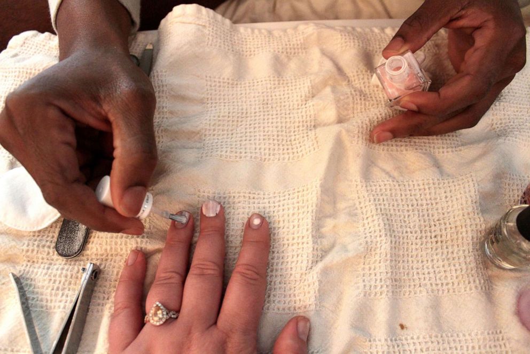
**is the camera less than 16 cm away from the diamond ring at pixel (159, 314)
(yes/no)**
No.

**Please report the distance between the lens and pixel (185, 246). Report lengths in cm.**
The distance from the camera to pixel (185, 246) is 28.6 cm.

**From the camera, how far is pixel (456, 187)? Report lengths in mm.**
The camera is separated from pixel (456, 187) by 295 mm.

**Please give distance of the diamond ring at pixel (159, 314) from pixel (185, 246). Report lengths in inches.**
As the crow flies, the diamond ring at pixel (159, 314) to pixel (185, 246) is 1.6 in.

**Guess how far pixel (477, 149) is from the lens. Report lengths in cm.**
Pixel (477, 149) sits 31.2 cm from the camera.

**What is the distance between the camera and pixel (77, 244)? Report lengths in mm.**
The range from the camera to pixel (77, 244) is 286 mm.

